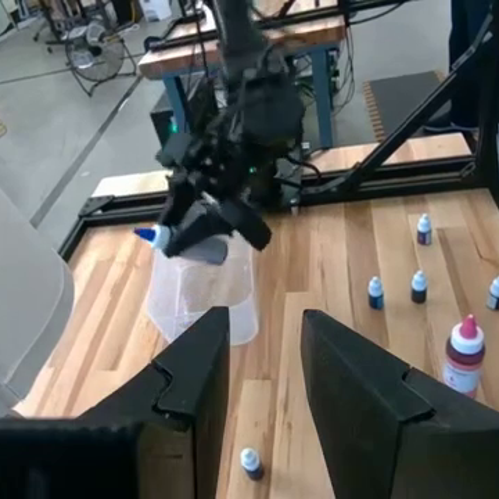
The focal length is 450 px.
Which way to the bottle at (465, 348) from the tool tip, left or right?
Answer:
right
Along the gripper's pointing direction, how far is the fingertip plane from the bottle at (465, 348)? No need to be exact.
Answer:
0.28 m
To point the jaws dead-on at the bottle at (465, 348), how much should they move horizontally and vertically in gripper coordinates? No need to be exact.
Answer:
0.21 m right, then 0.18 m down
